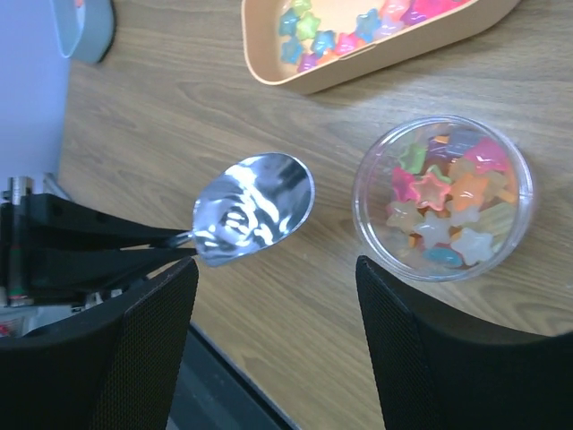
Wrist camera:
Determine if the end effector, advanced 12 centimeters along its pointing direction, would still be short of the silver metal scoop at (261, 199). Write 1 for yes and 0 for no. 0
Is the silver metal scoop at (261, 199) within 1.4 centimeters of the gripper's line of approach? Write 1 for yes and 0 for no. 0
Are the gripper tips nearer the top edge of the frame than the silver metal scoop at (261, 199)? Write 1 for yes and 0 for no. 0
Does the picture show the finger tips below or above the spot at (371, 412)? above
